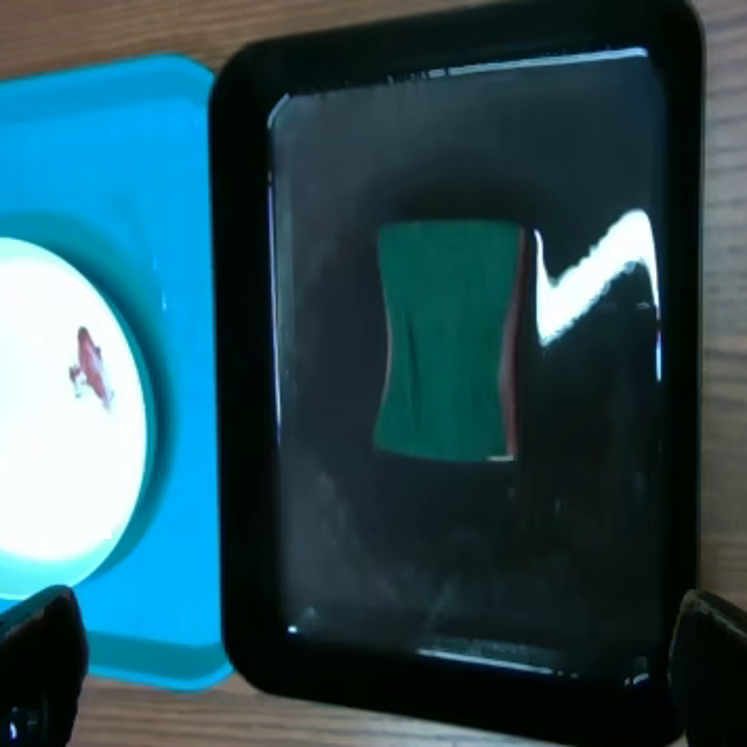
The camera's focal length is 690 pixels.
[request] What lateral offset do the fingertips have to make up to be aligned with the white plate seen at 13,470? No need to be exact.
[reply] 8 inches left
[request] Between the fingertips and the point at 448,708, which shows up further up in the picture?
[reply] The fingertips
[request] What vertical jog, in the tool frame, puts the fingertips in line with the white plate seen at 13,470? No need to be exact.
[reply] 5 inches down
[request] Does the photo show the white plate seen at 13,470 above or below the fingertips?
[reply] Above
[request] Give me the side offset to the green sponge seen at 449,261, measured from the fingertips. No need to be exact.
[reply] 1 inch right
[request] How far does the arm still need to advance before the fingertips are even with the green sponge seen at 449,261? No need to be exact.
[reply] Roughly 7 inches
